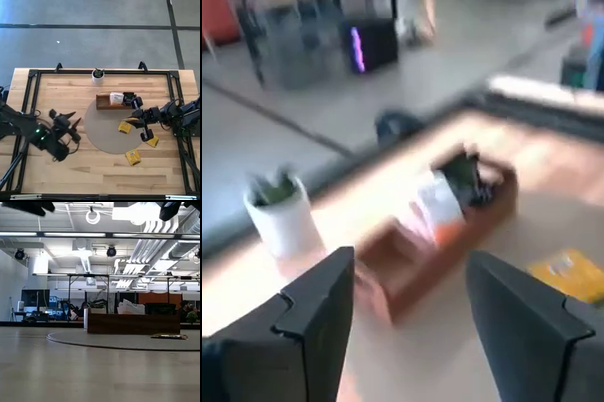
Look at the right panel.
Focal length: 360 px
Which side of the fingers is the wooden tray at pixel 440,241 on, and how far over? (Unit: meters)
right by 0.05
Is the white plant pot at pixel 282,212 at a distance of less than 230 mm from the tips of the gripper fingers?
No.
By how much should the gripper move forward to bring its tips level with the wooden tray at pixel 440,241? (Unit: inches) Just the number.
11
